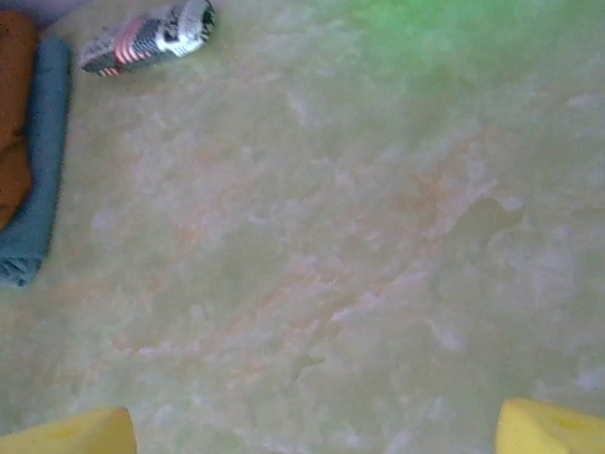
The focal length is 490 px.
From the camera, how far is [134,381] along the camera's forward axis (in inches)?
15.68

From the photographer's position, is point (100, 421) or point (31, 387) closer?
point (100, 421)

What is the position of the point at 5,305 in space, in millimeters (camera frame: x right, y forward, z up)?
(-312, 505, -82)

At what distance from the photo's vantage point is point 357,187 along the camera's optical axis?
35.5cm

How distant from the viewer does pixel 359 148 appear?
0.363 meters

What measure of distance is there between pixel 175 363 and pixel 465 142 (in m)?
0.275

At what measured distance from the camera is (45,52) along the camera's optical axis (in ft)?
1.822

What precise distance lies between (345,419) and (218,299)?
0.452 feet

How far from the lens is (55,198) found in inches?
20.15

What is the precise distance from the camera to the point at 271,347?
0.349 m

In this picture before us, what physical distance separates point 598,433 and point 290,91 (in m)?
0.371

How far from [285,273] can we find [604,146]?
0.734ft

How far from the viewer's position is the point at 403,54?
1.211 feet

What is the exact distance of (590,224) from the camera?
0.911 ft

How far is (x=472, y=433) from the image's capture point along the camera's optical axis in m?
0.275

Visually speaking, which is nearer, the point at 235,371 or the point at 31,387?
the point at 235,371

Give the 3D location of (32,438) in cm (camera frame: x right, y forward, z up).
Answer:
(-4.3, 7.6, -3.4)

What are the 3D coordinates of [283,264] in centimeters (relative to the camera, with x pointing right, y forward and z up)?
(-1.4, 36.4, -2.8)

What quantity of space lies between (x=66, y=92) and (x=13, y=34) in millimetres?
84

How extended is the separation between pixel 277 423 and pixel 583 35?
0.327 meters

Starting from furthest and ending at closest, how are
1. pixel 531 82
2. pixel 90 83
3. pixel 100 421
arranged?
1. pixel 90 83
2. pixel 531 82
3. pixel 100 421

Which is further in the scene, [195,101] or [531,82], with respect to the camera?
[195,101]

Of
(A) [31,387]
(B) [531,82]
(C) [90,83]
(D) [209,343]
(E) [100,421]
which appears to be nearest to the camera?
(E) [100,421]
